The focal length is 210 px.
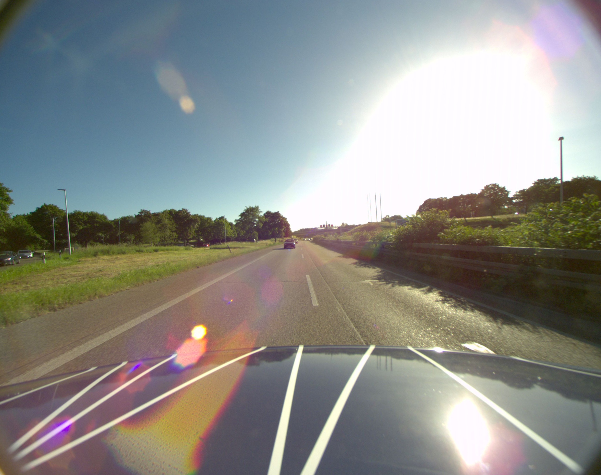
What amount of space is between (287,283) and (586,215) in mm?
8559

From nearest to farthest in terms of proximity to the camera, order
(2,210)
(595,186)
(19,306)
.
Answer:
(19,306) < (2,210) < (595,186)

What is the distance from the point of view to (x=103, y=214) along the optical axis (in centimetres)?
6803

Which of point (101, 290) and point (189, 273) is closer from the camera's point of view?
point (101, 290)

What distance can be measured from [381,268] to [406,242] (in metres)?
1.76

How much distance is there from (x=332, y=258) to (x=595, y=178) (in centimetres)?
8506

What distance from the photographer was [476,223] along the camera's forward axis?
7331cm

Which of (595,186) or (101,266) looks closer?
(101,266)

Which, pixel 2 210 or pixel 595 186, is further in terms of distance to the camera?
pixel 595 186

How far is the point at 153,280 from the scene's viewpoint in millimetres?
8722

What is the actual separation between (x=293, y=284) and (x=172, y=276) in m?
6.12

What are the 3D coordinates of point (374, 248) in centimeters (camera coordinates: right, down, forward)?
(526, 66, 1524)

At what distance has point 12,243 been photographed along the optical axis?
5253 cm

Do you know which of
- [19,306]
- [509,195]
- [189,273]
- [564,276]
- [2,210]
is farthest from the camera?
[509,195]

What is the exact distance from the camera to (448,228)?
1029cm

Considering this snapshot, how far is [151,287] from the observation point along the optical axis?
7.88 meters

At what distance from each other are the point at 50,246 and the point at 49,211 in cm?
1147

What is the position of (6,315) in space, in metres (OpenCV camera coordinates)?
(-6.20, 1.59, 4.44)

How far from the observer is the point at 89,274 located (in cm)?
1117

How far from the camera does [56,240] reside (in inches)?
2739

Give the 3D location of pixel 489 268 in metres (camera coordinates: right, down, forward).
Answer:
(5.02, 0.77, 5.64)

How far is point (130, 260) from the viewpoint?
1871 centimetres

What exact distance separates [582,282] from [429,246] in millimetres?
4789
